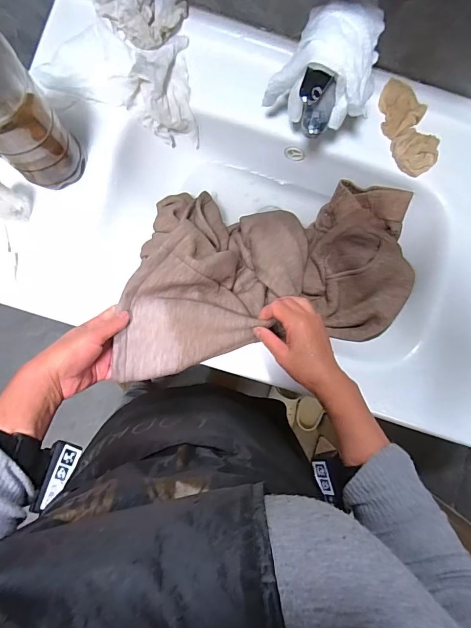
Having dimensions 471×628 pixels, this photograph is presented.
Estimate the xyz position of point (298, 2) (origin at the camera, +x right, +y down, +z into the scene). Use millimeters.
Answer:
(79, -390, 482)

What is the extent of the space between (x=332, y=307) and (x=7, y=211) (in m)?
0.466

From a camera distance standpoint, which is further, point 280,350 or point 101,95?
point 101,95

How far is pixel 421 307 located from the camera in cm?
56.8

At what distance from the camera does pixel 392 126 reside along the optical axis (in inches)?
21.73

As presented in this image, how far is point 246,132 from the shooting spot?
2.017 feet

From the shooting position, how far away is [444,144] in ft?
1.843

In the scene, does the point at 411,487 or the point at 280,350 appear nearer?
the point at 411,487

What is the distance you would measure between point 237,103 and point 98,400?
3.583ft

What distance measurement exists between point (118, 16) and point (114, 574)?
65.2 centimetres

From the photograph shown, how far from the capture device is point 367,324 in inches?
23.19

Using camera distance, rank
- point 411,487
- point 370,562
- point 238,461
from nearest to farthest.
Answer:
point 370,562 < point 238,461 < point 411,487

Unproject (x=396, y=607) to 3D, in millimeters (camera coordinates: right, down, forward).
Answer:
(75, 137, 180)

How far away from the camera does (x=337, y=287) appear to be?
0.589 m

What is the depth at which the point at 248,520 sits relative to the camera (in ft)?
0.669

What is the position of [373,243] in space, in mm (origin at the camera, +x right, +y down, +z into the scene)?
(208, -106, 577)

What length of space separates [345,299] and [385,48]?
0.344m

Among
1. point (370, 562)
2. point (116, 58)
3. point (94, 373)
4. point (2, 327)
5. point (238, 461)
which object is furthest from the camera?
point (2, 327)

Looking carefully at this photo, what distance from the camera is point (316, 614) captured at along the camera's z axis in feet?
0.564

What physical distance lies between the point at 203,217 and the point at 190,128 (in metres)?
0.143

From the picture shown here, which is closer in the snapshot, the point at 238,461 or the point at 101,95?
the point at 238,461

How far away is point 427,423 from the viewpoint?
0.554 meters

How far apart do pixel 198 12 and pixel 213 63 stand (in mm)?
62
